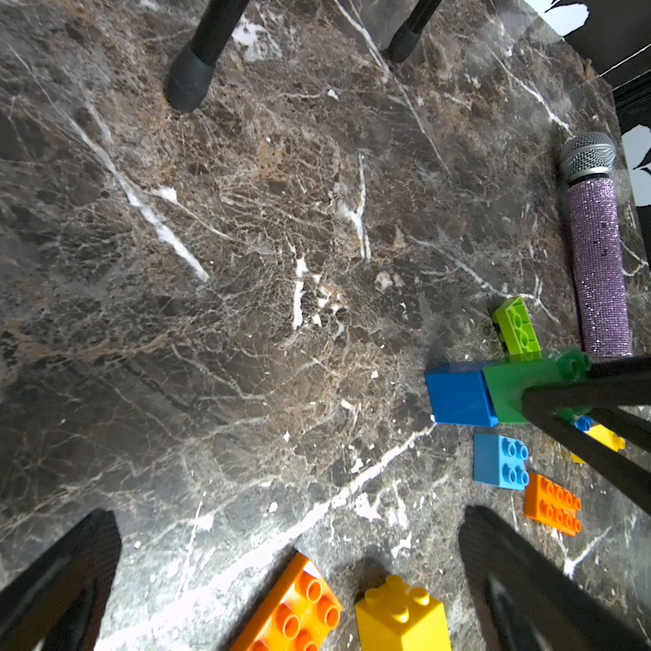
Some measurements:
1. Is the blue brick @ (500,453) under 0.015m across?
No.
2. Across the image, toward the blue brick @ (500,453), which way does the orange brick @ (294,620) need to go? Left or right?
Right.
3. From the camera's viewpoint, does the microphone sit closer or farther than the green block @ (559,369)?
Farther.
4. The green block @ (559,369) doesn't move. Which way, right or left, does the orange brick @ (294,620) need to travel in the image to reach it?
Right.
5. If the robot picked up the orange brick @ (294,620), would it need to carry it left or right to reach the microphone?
Right.
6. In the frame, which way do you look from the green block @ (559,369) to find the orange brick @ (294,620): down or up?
Down.
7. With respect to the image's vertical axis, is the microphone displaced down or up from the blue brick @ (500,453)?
Up.
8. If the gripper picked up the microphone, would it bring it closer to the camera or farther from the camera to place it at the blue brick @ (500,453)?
Closer.
